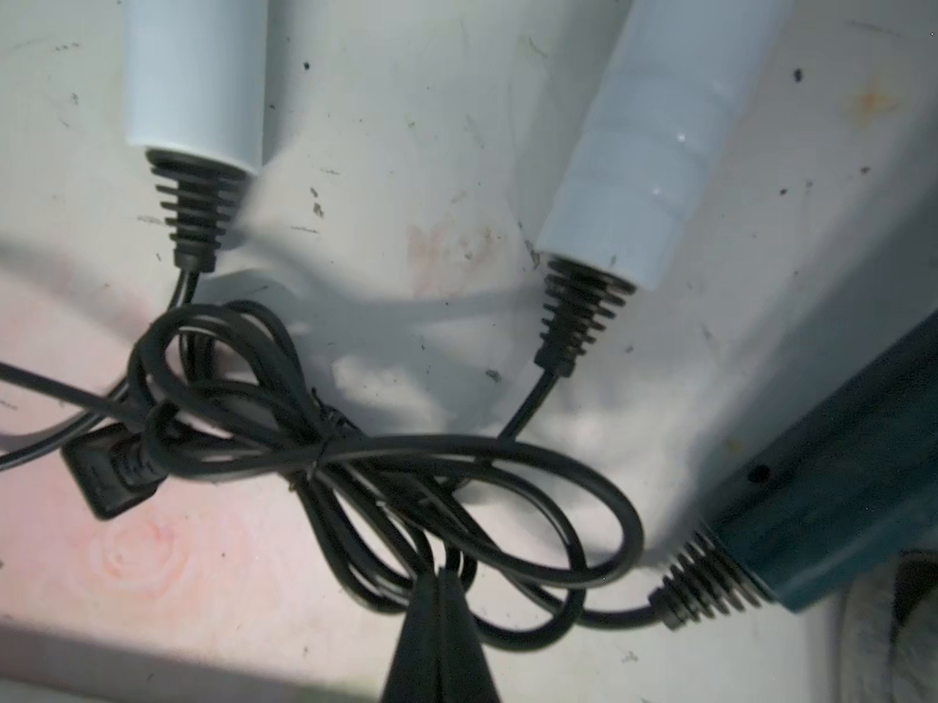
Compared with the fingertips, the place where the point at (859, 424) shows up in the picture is higher.
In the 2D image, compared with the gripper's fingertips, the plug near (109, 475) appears higher.
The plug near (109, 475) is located 4.1 inches from the end effector's fingertips.
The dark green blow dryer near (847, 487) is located 4.3 inches from the end effector's fingertips.
